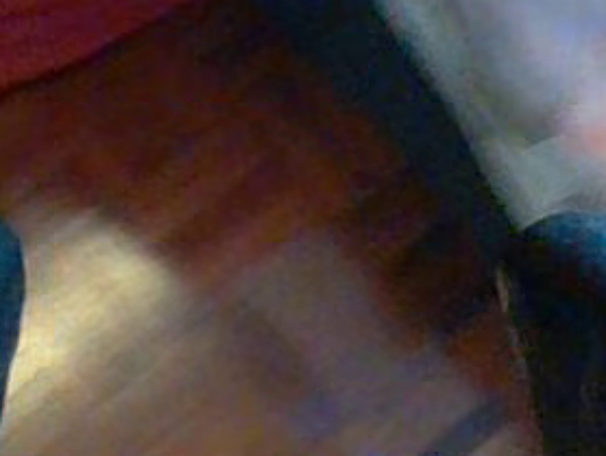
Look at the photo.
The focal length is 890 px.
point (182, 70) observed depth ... 29.7 in
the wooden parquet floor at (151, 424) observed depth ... 26.5 in
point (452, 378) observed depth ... 27.1 in
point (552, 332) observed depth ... 3.8 in
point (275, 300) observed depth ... 27.5 in
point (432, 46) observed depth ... 18.7 in
